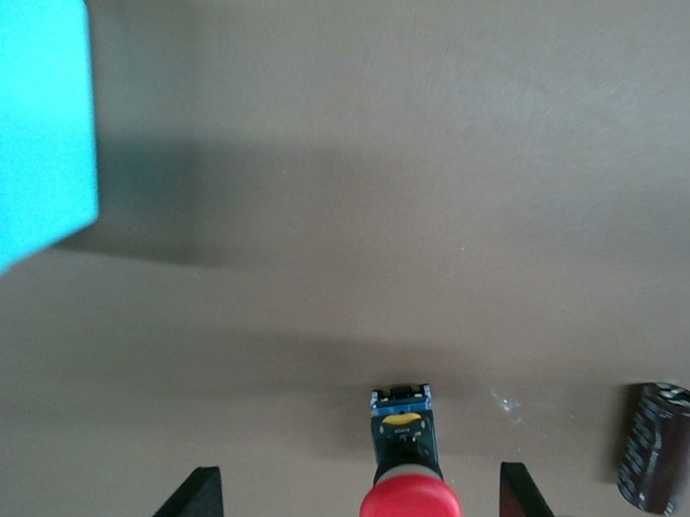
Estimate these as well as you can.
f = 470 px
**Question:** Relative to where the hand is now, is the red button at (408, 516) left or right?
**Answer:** right

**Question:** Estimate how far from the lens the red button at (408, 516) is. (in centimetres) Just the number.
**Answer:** 17.2

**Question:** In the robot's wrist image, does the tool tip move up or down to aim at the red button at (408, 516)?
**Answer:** down

